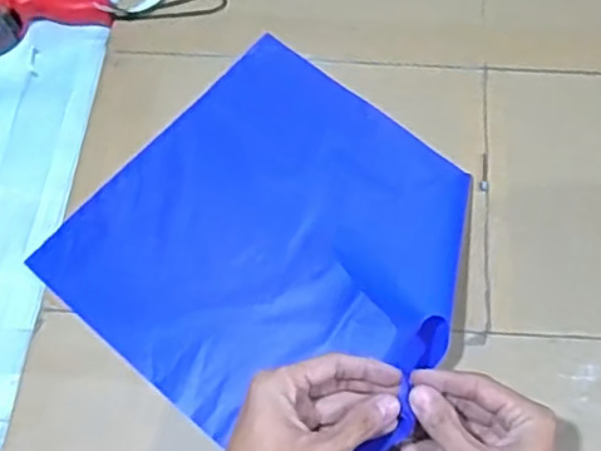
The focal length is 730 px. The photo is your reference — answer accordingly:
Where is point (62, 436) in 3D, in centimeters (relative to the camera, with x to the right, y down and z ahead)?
(-17.6, 15.8, 57.4)

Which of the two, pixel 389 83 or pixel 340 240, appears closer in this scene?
pixel 340 240

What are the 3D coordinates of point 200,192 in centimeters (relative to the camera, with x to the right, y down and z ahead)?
(-8.5, -2.9, 64.9)

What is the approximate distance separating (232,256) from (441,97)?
9.32 inches

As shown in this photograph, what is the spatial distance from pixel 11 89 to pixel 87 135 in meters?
0.10

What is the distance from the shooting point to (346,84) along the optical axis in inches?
26.44

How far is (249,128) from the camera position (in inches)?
26.25

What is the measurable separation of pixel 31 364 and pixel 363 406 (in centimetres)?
27.9

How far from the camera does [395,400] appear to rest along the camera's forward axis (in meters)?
0.47

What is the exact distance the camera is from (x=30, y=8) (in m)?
0.73

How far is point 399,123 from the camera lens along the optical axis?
2.116 ft

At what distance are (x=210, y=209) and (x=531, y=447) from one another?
33.8 cm

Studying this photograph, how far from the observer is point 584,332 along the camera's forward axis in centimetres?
55.6

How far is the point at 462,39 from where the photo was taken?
0.68 m

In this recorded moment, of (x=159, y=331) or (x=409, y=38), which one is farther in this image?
(x=409, y=38)

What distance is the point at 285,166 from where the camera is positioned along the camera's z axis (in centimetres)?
64.8

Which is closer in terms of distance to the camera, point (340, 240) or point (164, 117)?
point (340, 240)

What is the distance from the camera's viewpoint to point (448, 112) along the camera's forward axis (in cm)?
64.9

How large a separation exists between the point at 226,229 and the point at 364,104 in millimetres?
167

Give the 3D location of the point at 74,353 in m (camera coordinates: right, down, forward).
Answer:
(-0.172, 0.099, 0.589)

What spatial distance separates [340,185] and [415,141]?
0.08m
